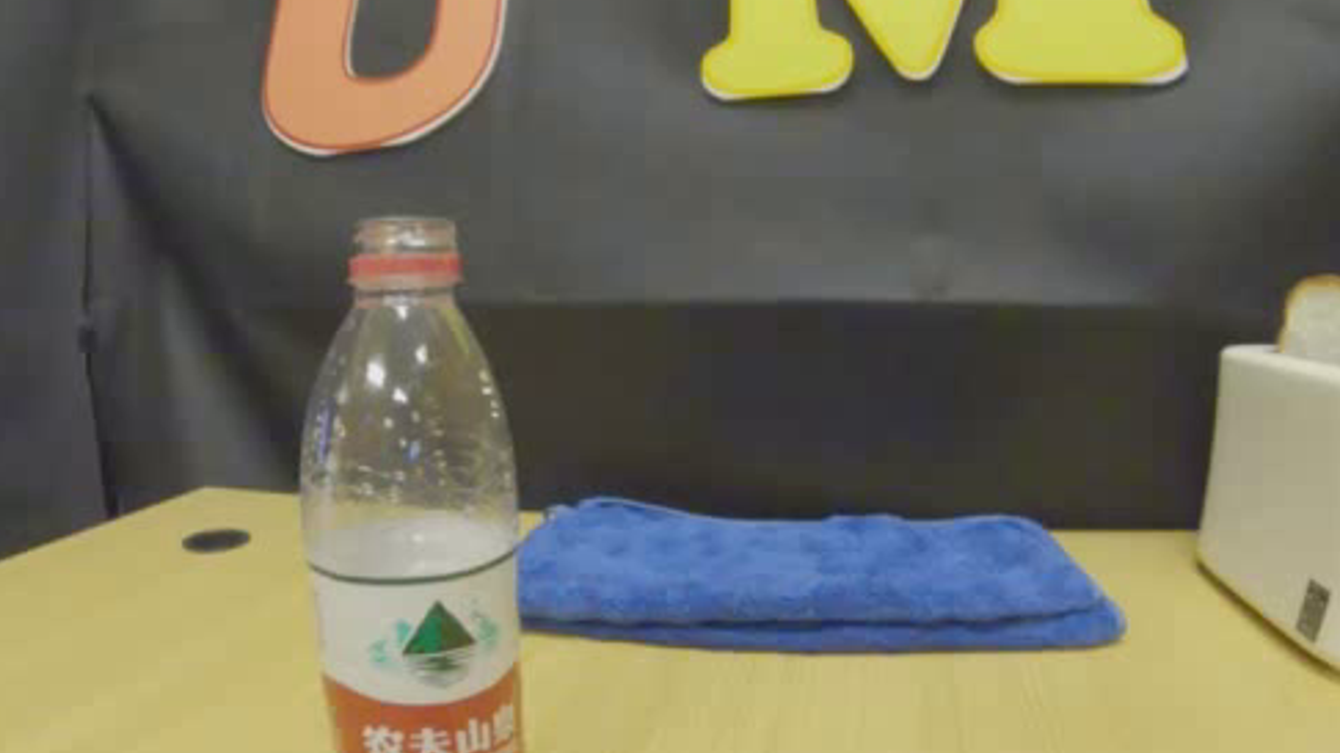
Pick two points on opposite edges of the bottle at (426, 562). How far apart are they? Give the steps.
Real size ≈ 5.4 cm
Edges: (310, 569), (514, 558)
Size in the image = √((514 - 310)² + (569 - 558)²) = 204 px
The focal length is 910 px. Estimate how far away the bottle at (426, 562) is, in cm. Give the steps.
Distance from the camera = focal length × real size / size in the image = 910 × 5.4 / 204 = 24.1 cm
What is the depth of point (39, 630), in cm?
51.5
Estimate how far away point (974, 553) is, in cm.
51.5
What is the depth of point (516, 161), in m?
0.72
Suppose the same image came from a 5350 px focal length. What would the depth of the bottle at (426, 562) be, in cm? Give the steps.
Distance from the camera = focal length × real size / size in the image = 5350 × 5.4 / 204 = 141.6 cm
